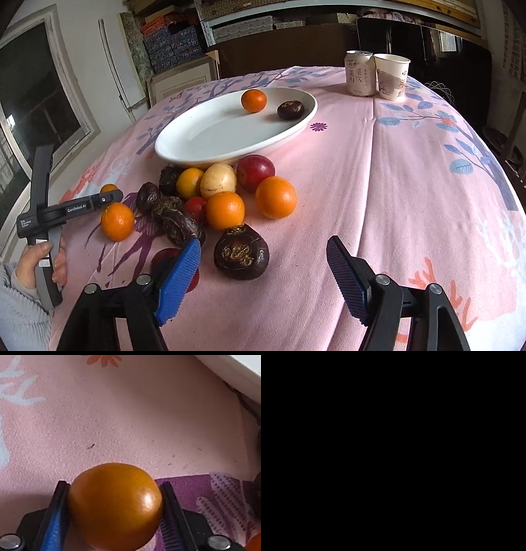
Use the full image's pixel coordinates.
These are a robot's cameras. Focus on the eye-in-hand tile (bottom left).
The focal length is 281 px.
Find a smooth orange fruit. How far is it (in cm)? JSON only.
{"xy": [116, 486], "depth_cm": 9.8}
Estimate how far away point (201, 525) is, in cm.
8.5
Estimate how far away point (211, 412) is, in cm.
18.1
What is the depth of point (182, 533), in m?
0.080
